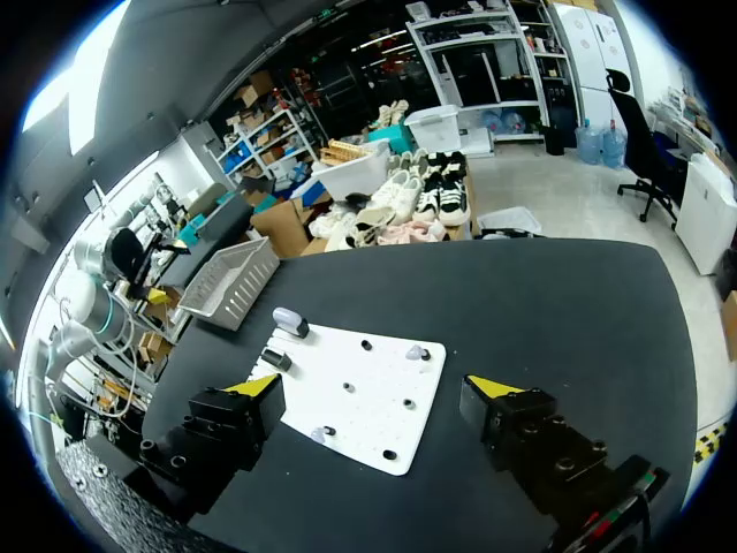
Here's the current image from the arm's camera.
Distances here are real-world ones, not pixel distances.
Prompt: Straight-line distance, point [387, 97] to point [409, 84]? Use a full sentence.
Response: Going straight from point [387, 97] to point [409, 84] covers 1.3 ft.

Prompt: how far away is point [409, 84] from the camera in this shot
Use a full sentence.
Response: The camera sees point [409, 84] at a depth of 8.1 ft.

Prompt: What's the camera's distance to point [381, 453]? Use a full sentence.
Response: The camera is separated from point [381, 453] by 0.7 ft.

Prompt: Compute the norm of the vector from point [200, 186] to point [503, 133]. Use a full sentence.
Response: The straight-line distance between point [200, 186] and point [503, 133] is 16.8 ft.

